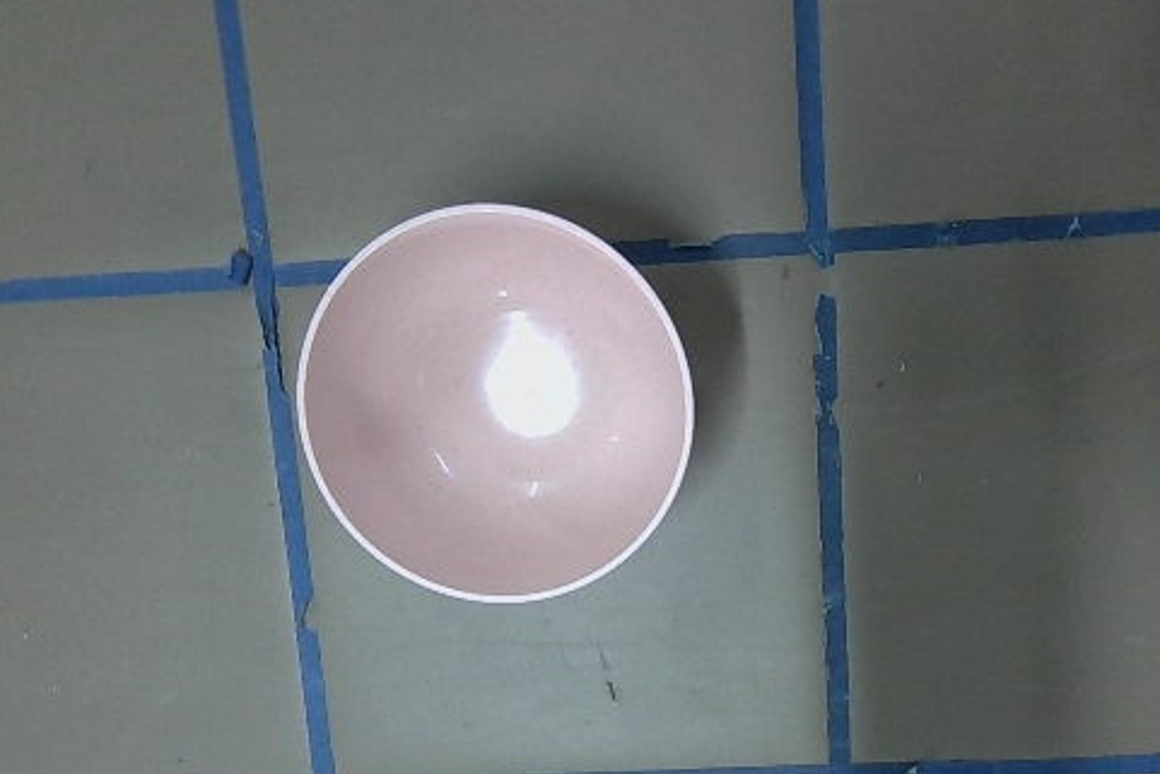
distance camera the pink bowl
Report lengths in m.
0.479 meters
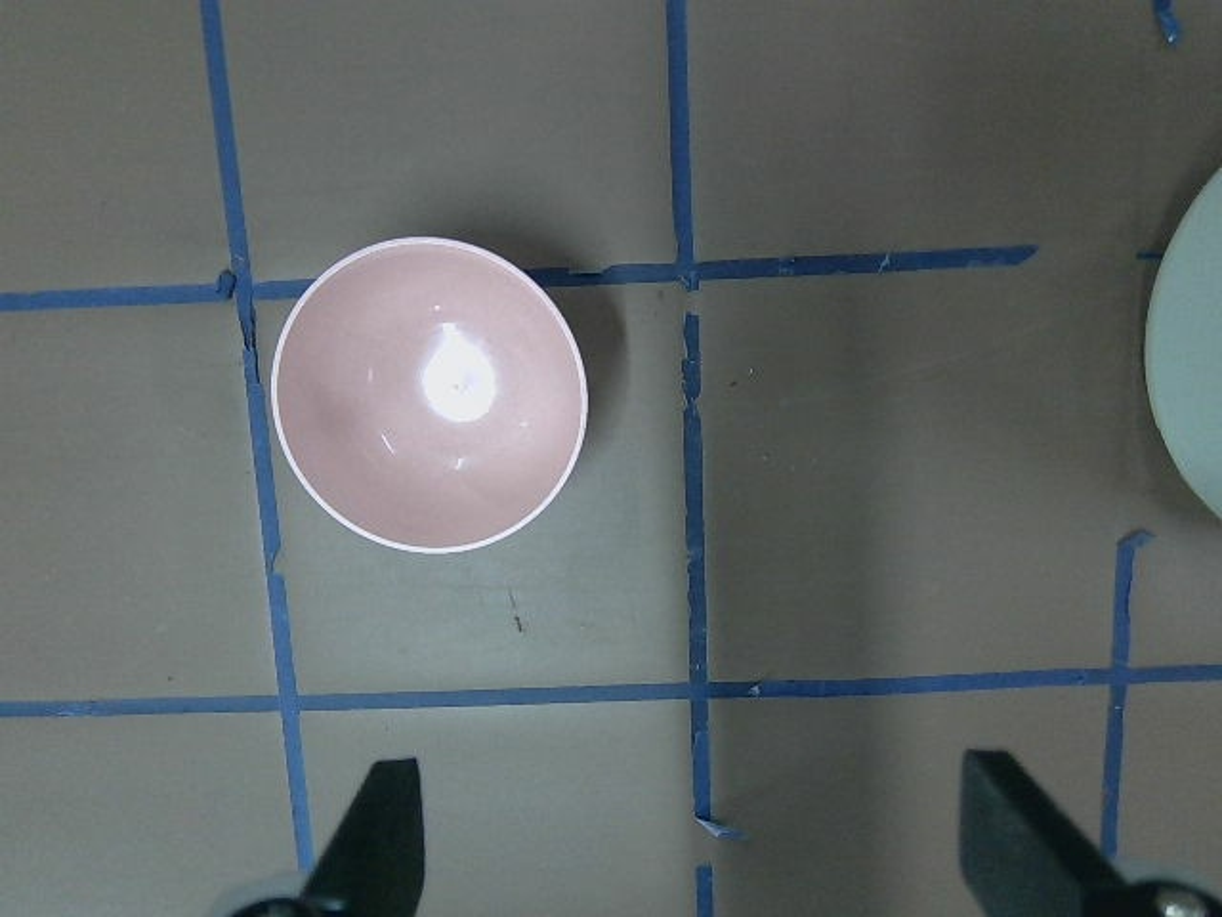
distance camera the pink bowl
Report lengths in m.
0.477 meters
